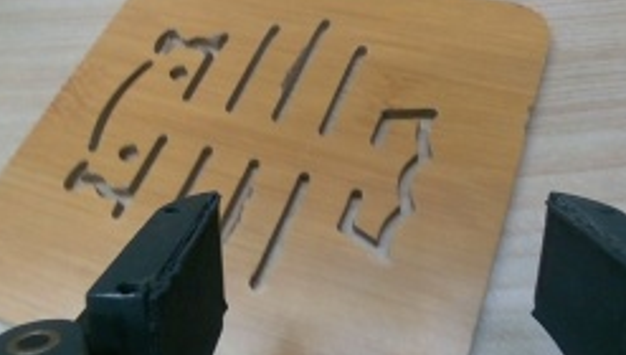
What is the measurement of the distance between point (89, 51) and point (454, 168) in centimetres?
12.9

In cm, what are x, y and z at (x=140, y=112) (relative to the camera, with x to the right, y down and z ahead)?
(-5.3, -2.0, 17.1)

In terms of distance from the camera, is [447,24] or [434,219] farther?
[447,24]

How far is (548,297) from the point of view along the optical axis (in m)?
0.09

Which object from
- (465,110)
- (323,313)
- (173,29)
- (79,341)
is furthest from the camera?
(173,29)

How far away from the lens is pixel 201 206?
0.09m

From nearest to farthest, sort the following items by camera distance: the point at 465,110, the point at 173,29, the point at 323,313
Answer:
the point at 323,313
the point at 465,110
the point at 173,29

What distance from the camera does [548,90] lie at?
15.6 centimetres

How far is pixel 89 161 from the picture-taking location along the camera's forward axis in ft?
0.55

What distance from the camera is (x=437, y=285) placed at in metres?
0.13

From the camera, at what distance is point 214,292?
91 millimetres

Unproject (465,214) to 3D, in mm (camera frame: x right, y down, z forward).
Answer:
(39, 9, 138)

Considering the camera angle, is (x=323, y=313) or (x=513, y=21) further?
(x=513, y=21)

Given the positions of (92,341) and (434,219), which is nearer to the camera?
(92,341)

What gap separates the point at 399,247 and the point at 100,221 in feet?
0.27

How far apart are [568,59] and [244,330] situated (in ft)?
0.39

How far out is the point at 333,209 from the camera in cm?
14.5

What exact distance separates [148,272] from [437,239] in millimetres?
84

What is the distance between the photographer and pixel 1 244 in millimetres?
156

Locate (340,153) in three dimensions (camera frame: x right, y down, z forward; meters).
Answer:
(0.008, -0.007, 0.153)

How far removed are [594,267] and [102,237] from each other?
4.84 inches

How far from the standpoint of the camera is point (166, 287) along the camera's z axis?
2.73 inches

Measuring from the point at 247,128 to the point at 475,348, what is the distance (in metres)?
0.09
